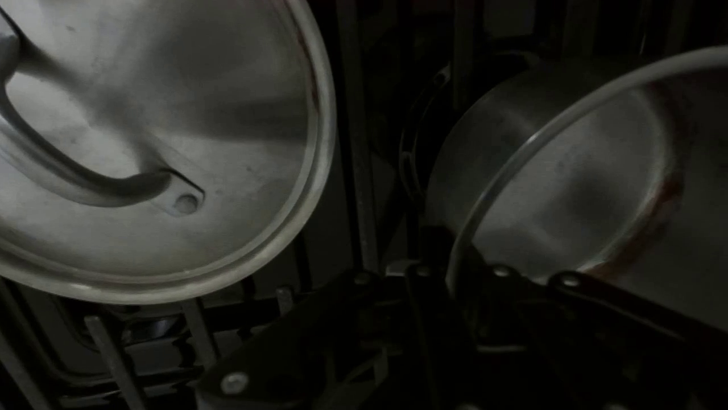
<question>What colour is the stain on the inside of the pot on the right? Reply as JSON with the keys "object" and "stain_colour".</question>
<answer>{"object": "pot", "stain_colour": "reddish-brown"}</answer>
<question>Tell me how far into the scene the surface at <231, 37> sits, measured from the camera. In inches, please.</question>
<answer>about 6.6 inches</answer>
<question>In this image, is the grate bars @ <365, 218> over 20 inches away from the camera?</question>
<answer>no</answer>
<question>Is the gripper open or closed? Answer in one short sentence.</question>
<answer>The gripper is too dark to tell clearly whether it is open or closed.</answer>
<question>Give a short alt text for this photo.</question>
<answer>Metal lid and pot in dim light</answer>
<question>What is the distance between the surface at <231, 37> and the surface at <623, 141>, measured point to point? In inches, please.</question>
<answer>about 7.6 inches</answer>
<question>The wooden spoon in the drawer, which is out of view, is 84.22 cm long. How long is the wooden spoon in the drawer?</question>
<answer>84.22 cm</answer>
